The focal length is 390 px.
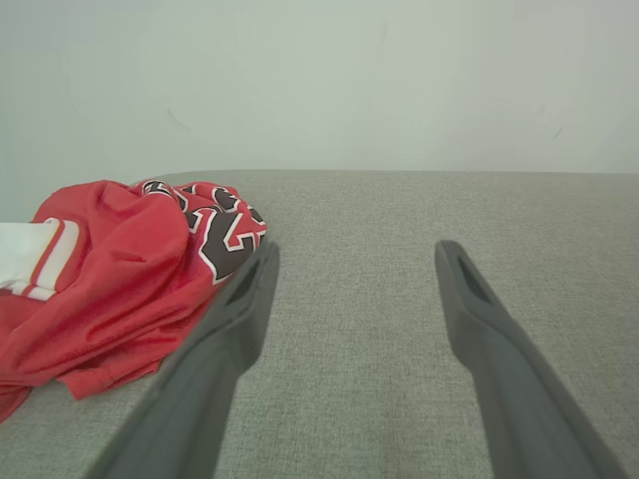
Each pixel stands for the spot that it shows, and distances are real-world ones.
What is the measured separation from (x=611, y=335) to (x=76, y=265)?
328mm

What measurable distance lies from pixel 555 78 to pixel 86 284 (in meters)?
0.586

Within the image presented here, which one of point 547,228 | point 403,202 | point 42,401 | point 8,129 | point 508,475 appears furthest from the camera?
point 8,129

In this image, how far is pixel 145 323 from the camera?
0.212 meters

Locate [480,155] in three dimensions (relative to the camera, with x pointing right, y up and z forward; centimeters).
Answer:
(24.5, 12.8, 56.3)

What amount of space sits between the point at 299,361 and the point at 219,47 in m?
0.481

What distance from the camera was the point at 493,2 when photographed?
1.519ft

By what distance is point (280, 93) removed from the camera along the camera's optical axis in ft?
1.821

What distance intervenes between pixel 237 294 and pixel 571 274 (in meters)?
0.246

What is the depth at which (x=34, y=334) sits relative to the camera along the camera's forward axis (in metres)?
0.194

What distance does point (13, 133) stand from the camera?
2.107 feet

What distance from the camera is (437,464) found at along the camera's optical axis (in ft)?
0.532

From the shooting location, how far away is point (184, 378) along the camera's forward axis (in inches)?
2.70

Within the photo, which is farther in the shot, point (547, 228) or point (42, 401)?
point (547, 228)

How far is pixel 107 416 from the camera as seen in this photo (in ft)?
0.648

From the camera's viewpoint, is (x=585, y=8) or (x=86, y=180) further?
(x=86, y=180)

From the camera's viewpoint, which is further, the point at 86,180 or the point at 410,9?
the point at 86,180

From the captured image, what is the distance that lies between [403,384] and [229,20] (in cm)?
51.6

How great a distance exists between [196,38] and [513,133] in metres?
0.470

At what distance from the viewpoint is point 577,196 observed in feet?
1.124

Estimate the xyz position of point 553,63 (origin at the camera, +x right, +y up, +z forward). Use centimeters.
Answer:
(31.7, 24.0, 48.7)

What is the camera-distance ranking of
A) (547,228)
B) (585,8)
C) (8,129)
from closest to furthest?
(547,228), (585,8), (8,129)

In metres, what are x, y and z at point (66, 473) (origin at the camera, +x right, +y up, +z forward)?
(-0.116, -0.108, 0.178)
